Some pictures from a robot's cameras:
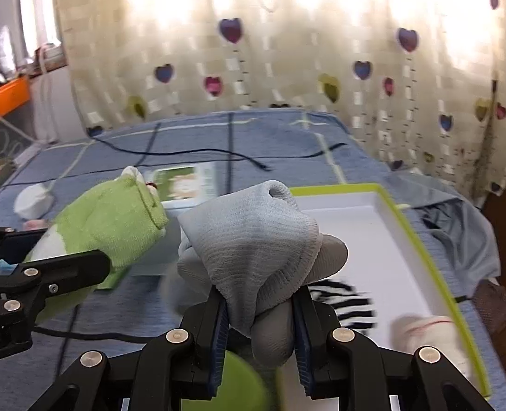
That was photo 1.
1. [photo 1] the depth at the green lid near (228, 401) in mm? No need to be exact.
130 millimeters.
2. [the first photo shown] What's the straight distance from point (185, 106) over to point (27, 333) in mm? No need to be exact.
626 millimeters.
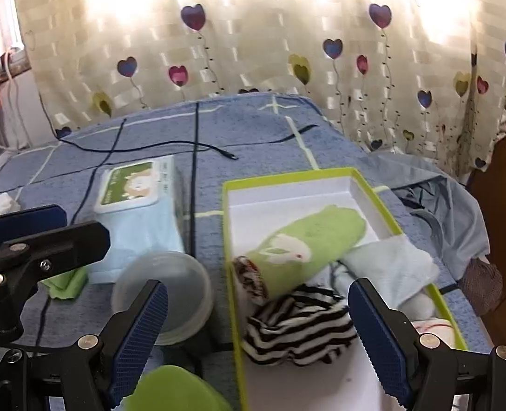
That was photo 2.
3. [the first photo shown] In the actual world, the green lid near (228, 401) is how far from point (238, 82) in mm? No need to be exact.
643 millimeters.
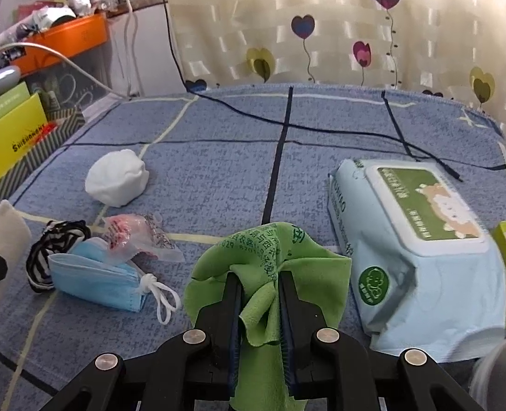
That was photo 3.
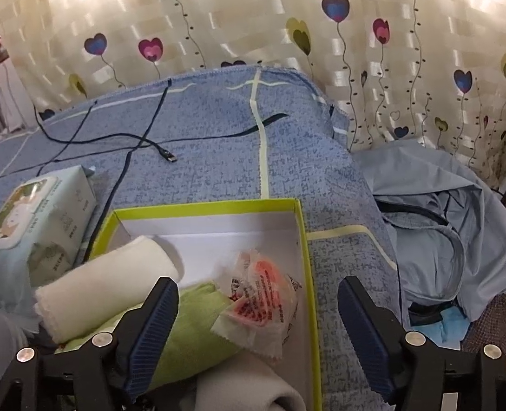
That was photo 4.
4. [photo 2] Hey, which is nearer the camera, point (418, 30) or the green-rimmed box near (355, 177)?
The green-rimmed box near (355, 177).
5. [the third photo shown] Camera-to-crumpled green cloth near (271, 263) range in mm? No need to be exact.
111 millimeters.
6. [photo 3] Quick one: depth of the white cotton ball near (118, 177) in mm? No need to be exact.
245 millimeters.
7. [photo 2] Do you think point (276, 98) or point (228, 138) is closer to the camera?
Point (228, 138).
